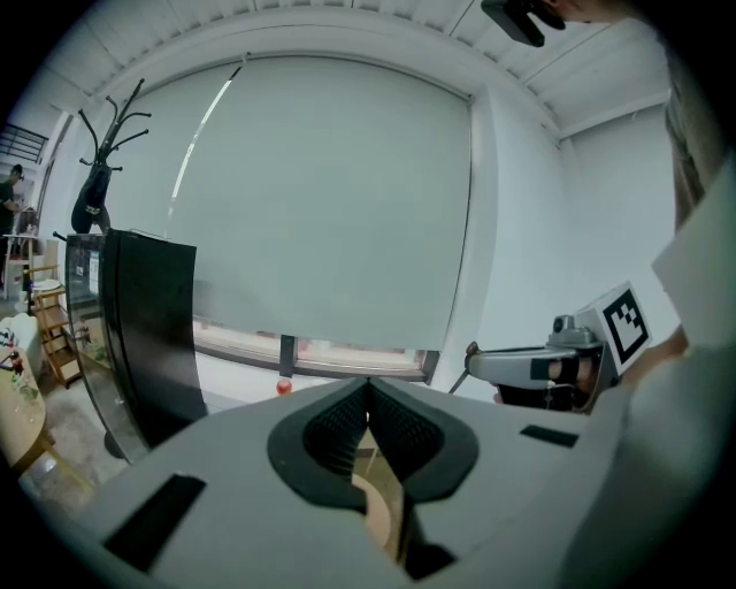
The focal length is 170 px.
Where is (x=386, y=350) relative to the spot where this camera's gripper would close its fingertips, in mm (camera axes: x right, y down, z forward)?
(126, 364, 1090)

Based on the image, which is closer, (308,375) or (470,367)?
(470,367)

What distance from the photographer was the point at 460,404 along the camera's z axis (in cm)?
6.0

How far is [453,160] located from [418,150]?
0.259 m

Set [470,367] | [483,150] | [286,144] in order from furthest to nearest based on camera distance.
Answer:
[483,150]
[286,144]
[470,367]

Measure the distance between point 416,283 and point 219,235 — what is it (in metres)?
1.117

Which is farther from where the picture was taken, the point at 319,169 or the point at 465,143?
the point at 465,143

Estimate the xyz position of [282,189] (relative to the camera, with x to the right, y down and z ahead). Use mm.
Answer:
(-444, -533, 768)

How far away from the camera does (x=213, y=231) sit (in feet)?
2.377

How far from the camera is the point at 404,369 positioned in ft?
3.810

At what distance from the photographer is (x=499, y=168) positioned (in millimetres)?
740

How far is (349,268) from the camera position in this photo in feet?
2.863

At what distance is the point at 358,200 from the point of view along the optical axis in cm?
84.3

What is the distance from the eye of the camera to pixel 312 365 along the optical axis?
1.033m

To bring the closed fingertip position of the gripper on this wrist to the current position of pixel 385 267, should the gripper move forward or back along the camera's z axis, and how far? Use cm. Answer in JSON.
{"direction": "forward", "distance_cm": 79.6}

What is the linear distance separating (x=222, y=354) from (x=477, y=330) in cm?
154.5

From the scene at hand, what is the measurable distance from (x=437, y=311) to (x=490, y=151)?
42.81 inches

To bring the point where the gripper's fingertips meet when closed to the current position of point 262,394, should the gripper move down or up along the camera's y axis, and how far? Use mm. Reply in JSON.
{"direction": "down", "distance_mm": 469}

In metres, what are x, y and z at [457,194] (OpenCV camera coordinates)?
(0.556, -0.609, 0.936)

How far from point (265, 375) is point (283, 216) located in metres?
0.896

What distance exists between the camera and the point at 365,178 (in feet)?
2.737

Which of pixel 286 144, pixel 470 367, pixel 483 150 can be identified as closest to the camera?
pixel 470 367

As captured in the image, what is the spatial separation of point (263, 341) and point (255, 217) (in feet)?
2.694

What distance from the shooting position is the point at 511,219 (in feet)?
2.579

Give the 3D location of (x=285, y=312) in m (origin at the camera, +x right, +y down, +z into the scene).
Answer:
(-0.424, 0.104, 0.840)

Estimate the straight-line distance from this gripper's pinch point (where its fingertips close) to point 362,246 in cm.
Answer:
81.6

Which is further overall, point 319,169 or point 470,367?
point 319,169
